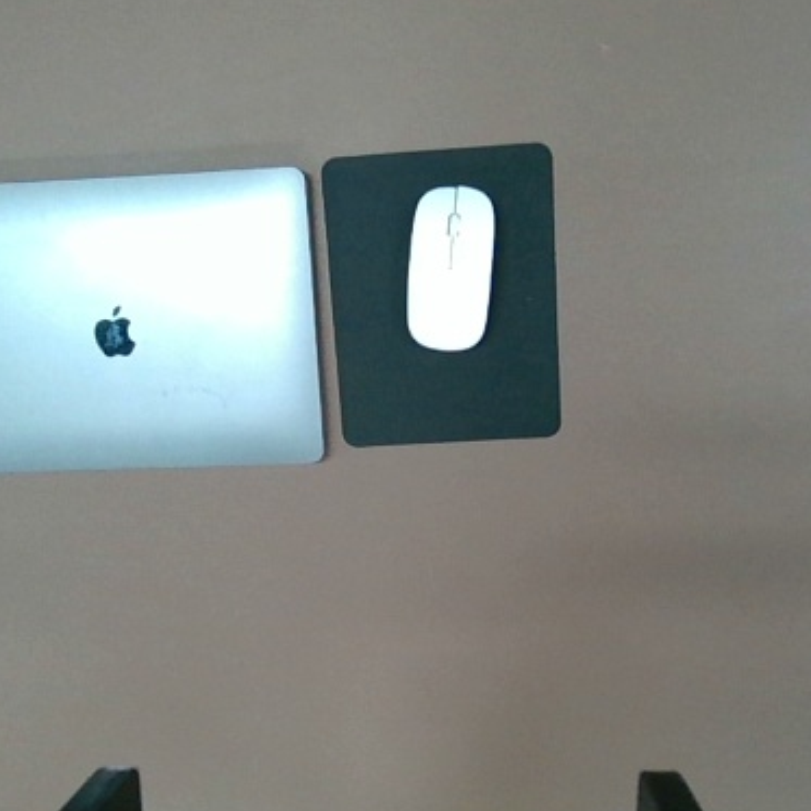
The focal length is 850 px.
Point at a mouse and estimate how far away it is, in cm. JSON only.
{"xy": [457, 225], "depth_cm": 58.7}
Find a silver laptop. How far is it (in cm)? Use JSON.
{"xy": [109, 322], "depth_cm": 62.1}
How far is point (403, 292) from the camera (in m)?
0.615
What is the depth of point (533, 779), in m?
0.696
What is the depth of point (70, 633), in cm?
68.5
